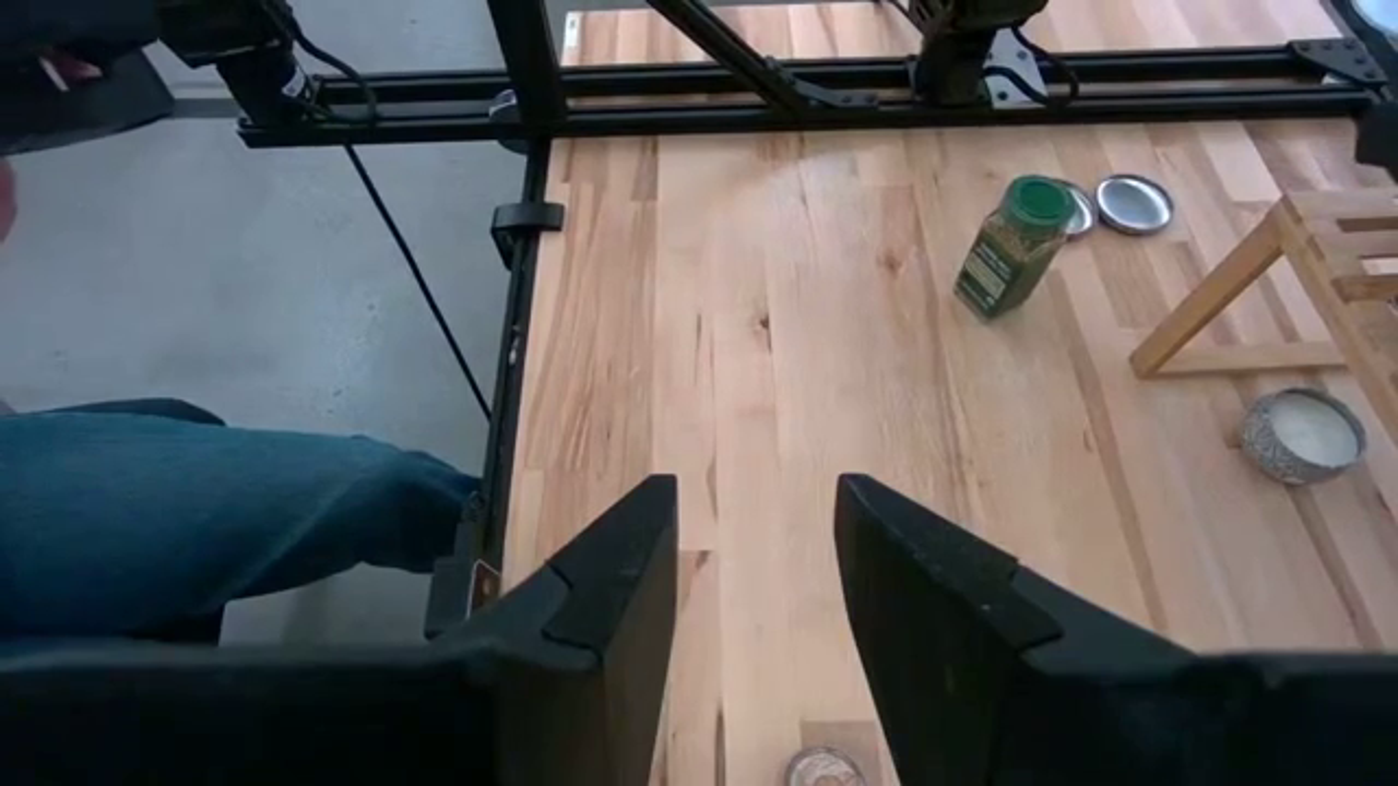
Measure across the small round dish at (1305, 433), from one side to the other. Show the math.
Actual size ≈ 6.5 cm
Edges: (1302, 389), (1302, 485)
Apparent size = 485 - 389 = 96 px
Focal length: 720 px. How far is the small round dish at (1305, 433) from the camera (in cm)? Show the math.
Distance = focal length * actual size / apparent size = 720 * 6.5 / 96 = 48.8 cm
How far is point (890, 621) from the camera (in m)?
0.090
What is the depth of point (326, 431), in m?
1.322
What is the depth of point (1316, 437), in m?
0.451
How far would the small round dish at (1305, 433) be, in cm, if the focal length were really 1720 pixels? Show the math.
Distance = focal length * actual size / apparent size = 1720 * 6.5 / 96 = 116.5 cm
